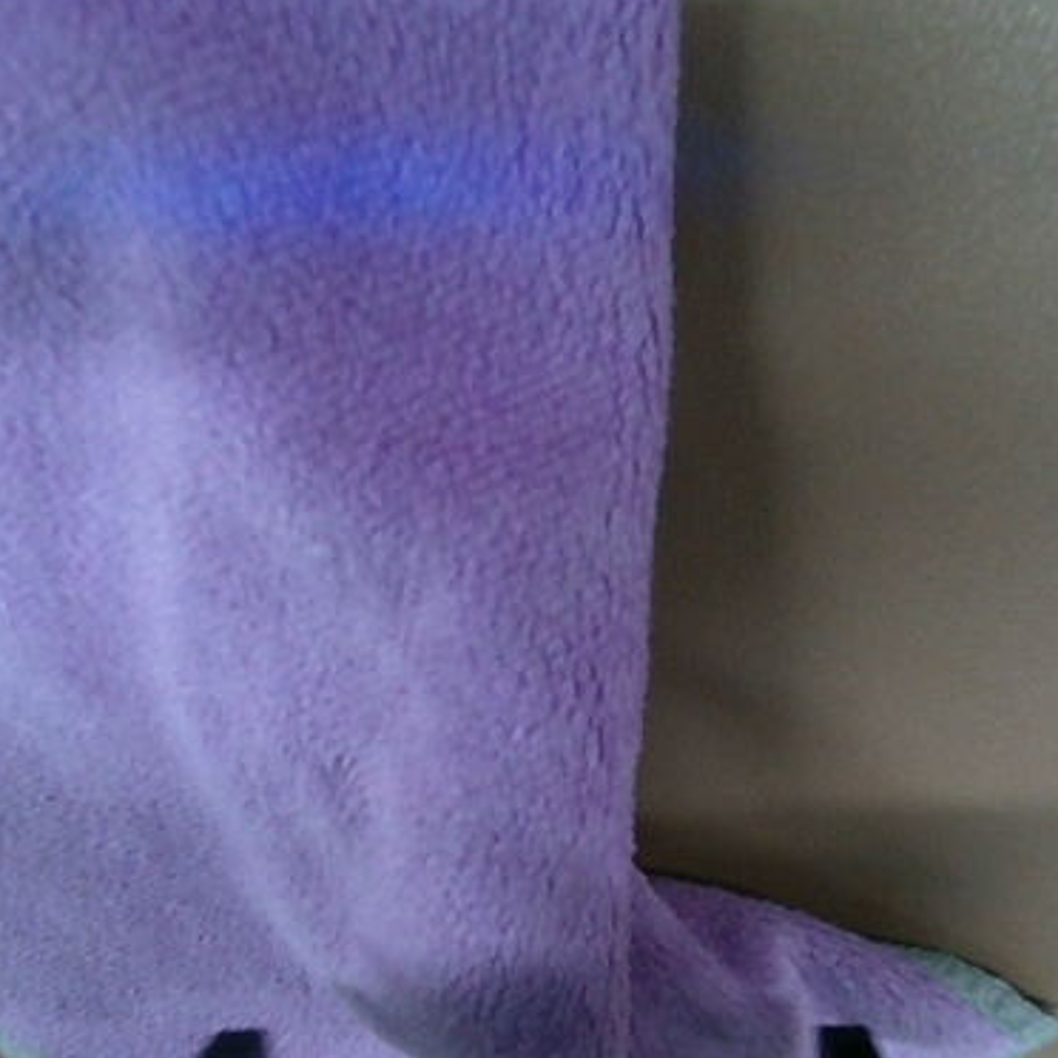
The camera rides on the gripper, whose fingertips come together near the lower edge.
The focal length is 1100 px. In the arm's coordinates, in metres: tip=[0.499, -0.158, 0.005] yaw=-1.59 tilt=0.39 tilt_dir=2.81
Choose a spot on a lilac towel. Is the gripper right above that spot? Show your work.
Lilac towel: at (183, 334)
Going straight down, the gripper lands at: (542, 1053)
Offset right in the picture ≈ -0.036 m
Offset up in the picture ≈ 0.104 m
Picture right, in the arm's axes = (cos(yaw), sin(yaw)) = (cos(-1.59), sin(-1.59)) = (-0.019, -1.000)
Picture up, in the arm's axes = (-sin(yaw), cos(yaw)) = (1.000, -0.019)
Move = offset right × picture right + offset up × picture up = -0.036 × (-0.019, -1.000) + 0.104 × (1.000, -0.019) = (0.105, 0.034) m
New position = tip + move = (0.499, -0.158) + (0.105, 0.034) = (0.604, -0.124) m
Distance to move = √(0.105² + 0.034²) = 0.110 m
Lined up (within 0.02 m)? 0.110 ≥ 0.02, so no
